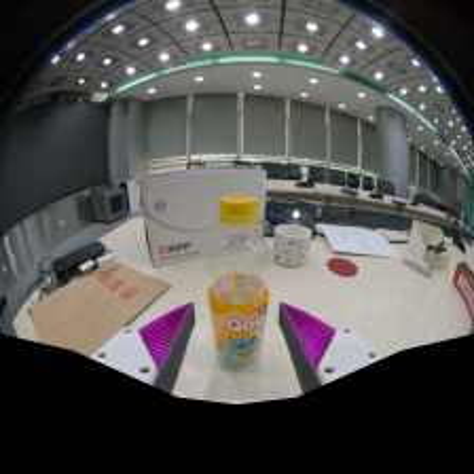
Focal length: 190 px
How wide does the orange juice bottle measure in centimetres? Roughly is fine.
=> Approximately 4 cm.
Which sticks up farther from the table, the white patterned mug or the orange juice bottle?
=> The orange juice bottle.
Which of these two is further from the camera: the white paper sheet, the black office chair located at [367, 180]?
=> The black office chair.
